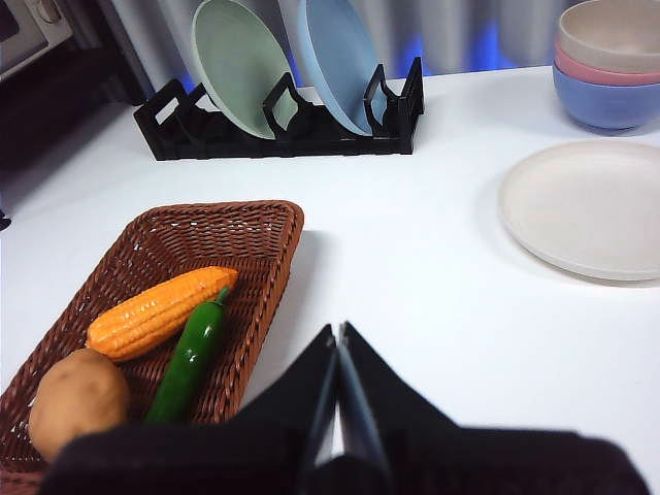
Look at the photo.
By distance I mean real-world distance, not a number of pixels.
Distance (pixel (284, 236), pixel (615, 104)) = 14.9 inches.
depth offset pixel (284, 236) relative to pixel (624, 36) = -5.0 inches.
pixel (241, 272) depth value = 18.9 inches.
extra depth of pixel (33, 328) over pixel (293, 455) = 16.9 inches.
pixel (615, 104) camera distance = 19.5 inches.
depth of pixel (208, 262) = 19.7 inches.
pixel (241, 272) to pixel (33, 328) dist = 9.1 inches.
